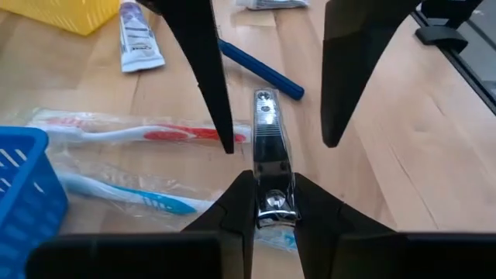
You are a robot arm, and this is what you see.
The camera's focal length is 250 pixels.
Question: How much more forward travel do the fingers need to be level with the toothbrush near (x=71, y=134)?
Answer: around 7.3 centimeters

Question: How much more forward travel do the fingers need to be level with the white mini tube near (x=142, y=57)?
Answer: around 13.9 centimeters

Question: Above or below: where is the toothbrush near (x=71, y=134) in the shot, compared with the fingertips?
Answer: above

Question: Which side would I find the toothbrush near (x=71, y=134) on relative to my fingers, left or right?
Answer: left

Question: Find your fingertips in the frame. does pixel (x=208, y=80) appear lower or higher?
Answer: higher

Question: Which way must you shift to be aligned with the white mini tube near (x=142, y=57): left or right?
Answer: left

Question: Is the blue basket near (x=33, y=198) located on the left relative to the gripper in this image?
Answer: yes

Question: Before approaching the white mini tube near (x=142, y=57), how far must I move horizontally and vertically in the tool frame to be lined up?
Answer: left 10.7 centimeters, up 5.0 centimeters

